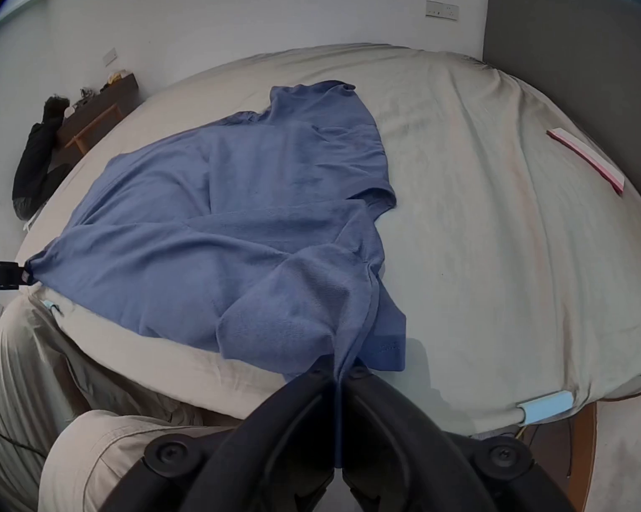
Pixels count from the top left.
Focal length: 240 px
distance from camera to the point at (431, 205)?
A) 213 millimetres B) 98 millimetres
A
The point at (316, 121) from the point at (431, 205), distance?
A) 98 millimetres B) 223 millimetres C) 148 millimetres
B
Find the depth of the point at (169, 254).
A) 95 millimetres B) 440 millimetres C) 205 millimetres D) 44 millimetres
C
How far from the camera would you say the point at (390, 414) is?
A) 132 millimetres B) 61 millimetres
B
